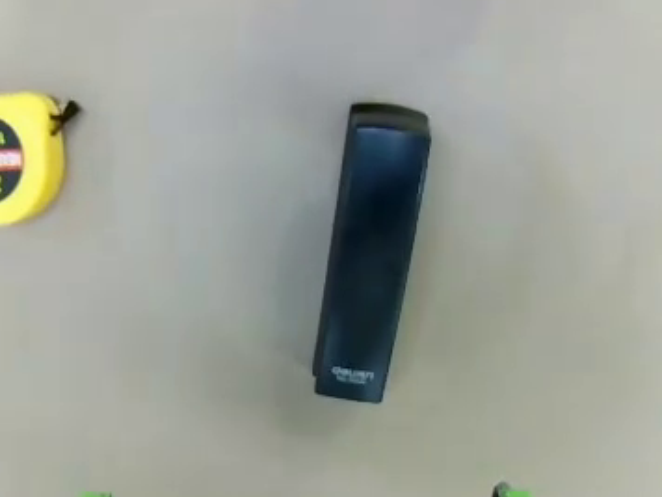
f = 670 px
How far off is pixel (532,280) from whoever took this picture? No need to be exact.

11 inches

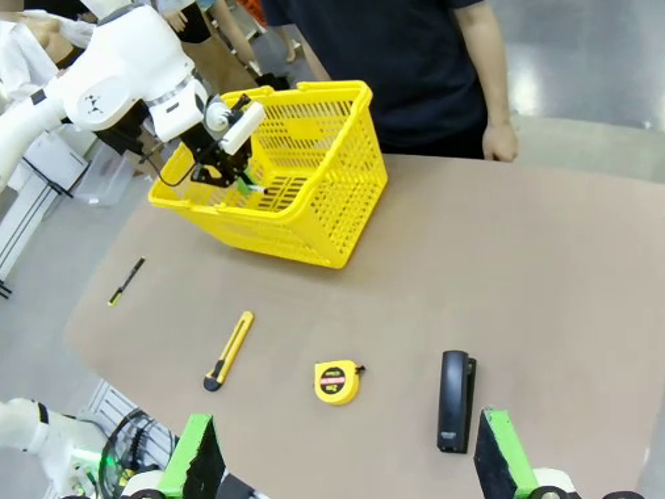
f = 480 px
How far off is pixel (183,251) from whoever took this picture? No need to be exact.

38 inches

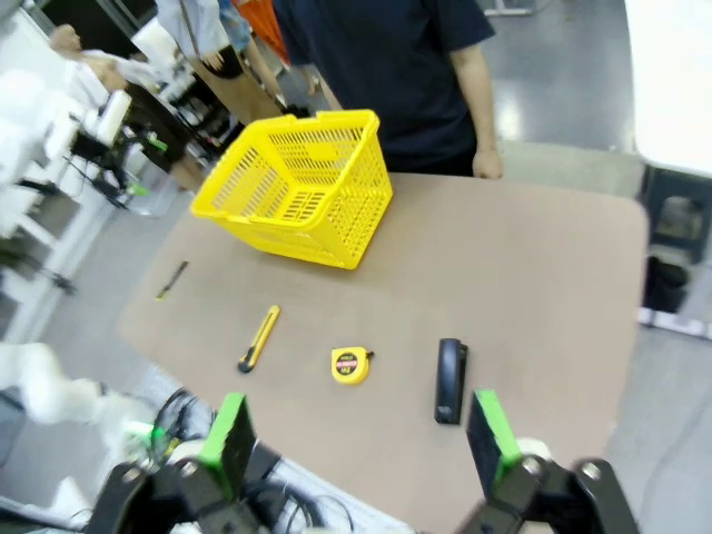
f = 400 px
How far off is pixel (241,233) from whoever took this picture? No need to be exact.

31 inches

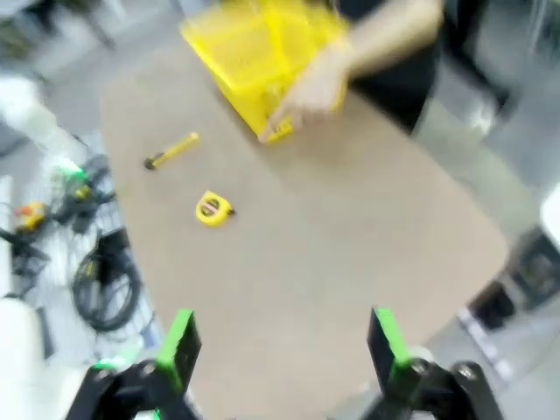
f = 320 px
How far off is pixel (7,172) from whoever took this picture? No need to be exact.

87 inches

